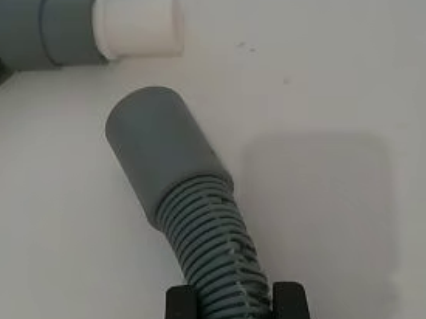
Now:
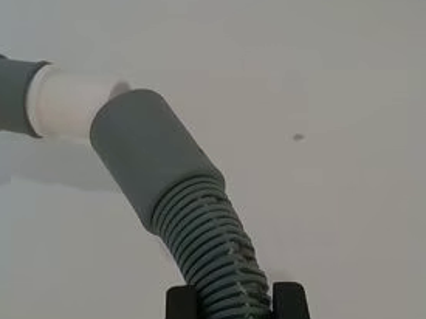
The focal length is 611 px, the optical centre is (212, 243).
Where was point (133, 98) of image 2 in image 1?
moved
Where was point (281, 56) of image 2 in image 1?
out of view
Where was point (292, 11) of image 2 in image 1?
out of view
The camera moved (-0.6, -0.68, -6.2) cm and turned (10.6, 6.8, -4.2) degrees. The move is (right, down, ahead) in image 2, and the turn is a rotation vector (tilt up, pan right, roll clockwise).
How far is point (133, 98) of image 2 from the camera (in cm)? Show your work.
In image 1: it moved, so can't triangulate
Depth ≈ 18.6 cm
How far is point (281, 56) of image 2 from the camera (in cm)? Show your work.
In image 1: out of view, so can't triangulate
Depth ≈ 33.5 cm
